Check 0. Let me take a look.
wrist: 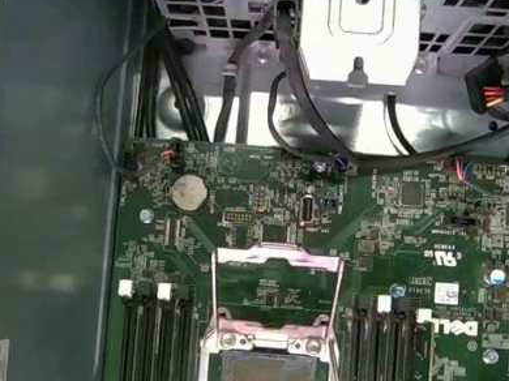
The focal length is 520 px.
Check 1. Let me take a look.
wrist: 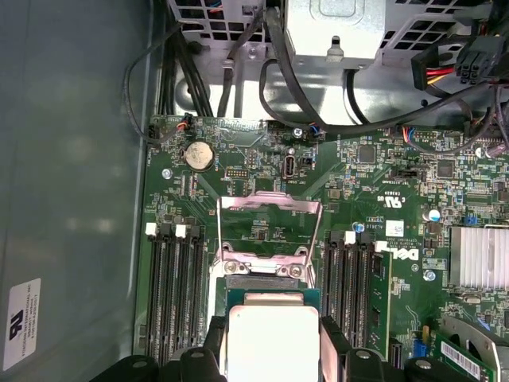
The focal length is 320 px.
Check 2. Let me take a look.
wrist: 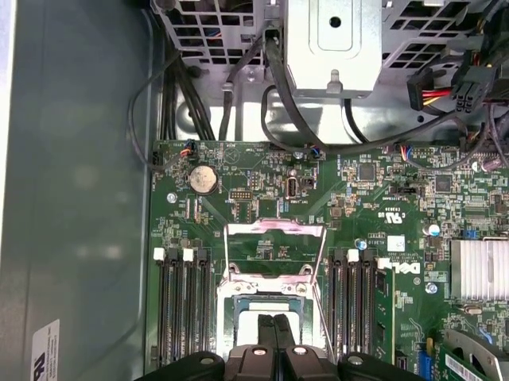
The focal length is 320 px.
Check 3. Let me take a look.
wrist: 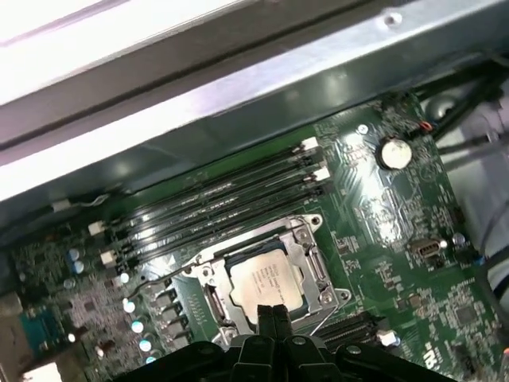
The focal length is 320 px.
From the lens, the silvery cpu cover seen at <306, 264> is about two hundred ten millimetres away.
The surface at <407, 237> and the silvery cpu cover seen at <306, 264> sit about seventy-three millimetres from each other.
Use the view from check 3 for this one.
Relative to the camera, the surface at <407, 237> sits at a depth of two hundred sixteen millimetres.
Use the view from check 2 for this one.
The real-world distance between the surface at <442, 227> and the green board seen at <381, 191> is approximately fifty-three millimetres.
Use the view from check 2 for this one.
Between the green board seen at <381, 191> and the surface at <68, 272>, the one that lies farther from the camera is the green board seen at <381, 191>.
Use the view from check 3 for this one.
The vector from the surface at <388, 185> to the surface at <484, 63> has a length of one hundred fourteen millimetres.
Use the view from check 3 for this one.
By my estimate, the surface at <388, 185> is two hundred fifteen millimetres from the camera.
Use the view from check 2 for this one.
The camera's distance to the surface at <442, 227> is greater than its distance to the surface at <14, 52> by one hundred forty-two millimetres.
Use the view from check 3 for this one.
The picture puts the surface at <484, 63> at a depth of two hundred twenty-four millimetres.
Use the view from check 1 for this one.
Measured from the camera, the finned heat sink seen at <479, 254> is two hundred seventeen millimetres away.
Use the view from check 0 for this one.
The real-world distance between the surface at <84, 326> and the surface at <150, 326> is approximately thirty-seven millimetres.
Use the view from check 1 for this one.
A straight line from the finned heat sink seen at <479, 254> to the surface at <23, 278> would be two hundred sixty-four millimetres long.
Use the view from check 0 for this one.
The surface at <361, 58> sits two hundred thirteen millimetres from the camera.
